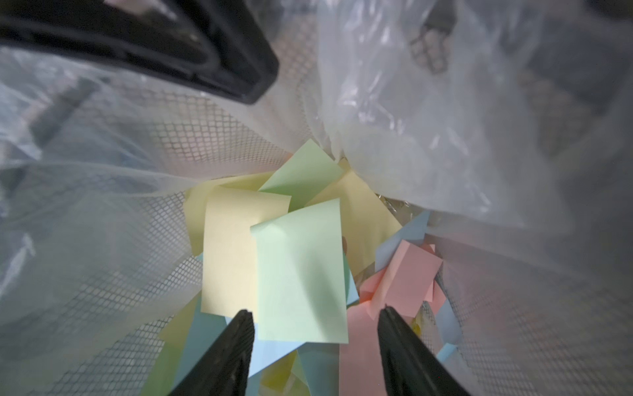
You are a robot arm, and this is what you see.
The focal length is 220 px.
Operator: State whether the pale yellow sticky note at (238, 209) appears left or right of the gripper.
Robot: left
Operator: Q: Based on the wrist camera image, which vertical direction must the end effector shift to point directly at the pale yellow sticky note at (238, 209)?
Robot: up
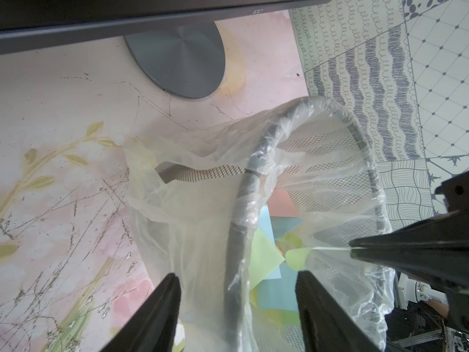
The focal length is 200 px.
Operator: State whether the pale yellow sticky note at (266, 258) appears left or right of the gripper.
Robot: right
